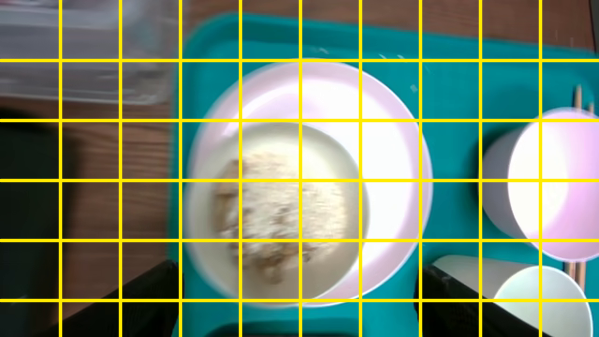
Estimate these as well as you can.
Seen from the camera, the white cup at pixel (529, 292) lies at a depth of 7.8 inches.
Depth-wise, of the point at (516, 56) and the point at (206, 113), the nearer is the point at (206, 113).
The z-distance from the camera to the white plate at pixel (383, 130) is 9.9 inches.
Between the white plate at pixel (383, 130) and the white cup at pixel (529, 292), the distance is 5.9 inches.
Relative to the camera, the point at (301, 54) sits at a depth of 10.0 inches.
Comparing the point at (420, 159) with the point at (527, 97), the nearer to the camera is the point at (420, 159).
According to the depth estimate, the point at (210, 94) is 9.4 inches from the camera.
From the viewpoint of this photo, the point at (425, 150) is 9.5 inches away.
